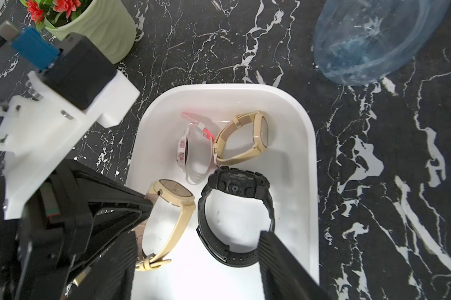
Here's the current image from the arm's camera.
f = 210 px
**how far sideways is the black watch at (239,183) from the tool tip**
3.2 cm to the right.

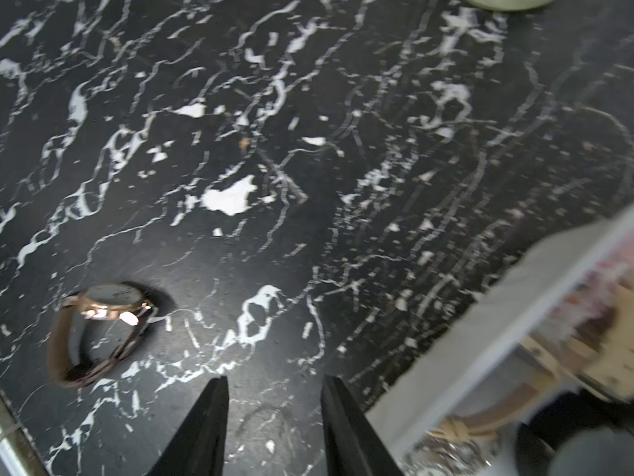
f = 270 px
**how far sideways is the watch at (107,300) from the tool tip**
11.5 cm to the left.

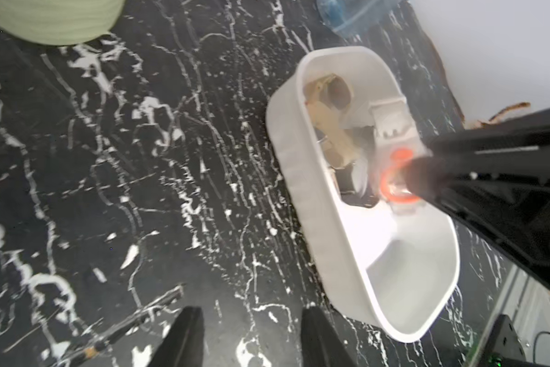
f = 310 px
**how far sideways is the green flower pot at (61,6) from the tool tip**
11.0 cm to the left.

